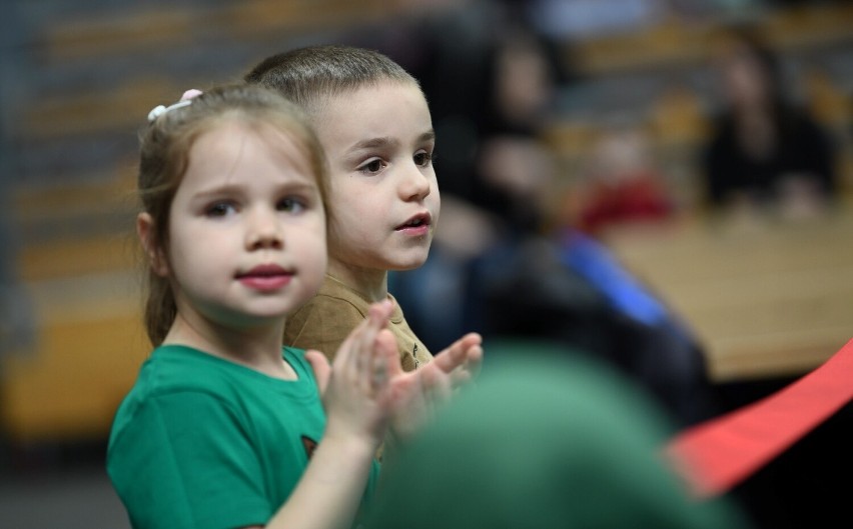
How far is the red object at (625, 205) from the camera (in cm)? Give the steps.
Endpoints: (578, 223), (671, 203)
True size ≈ 18.1 cm
Size in the image = √((671 - 578)² + (223 - 203)²) = 95 px
Focal length ≈ 3590 px
Depth = focal length × true size / size in the image = 3590 × 18.1 / 95 = 684.0 cm
